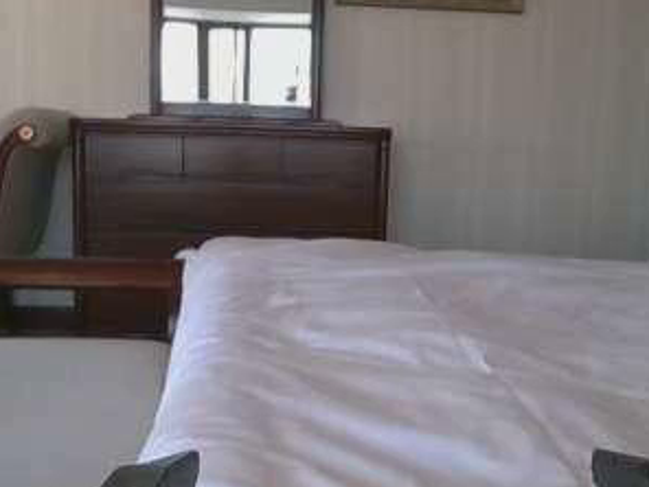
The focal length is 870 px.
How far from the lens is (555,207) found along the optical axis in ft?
12.480

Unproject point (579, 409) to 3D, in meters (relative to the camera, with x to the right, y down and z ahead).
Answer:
(0.209, 0.135, 0.696)

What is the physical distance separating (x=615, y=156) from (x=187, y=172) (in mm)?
1894

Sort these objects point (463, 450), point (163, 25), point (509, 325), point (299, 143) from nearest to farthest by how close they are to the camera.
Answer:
1. point (463, 450)
2. point (509, 325)
3. point (299, 143)
4. point (163, 25)

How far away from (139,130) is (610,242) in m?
2.107

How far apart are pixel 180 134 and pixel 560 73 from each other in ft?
5.514

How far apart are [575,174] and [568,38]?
1.926 ft

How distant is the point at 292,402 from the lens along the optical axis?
2.434 feet

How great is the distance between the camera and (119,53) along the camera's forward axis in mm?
3589

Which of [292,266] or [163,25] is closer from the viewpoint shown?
[292,266]

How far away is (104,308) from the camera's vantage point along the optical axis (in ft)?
10.176

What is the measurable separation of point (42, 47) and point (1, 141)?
0.851 m

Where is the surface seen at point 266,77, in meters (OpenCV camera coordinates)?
(-0.236, -0.684, 3.618)

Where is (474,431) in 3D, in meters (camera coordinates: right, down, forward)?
(0.116, 0.144, 0.656)

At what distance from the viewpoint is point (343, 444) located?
2.111 feet

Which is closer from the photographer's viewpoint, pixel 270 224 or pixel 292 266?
pixel 292 266

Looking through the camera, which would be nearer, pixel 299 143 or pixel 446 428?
pixel 446 428

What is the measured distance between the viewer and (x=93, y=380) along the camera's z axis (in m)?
1.360

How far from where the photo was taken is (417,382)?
2.619ft

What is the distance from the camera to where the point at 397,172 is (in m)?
3.731

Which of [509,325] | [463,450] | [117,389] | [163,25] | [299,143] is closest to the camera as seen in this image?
[463,450]

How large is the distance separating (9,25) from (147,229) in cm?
109.9

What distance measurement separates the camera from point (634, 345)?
963 millimetres
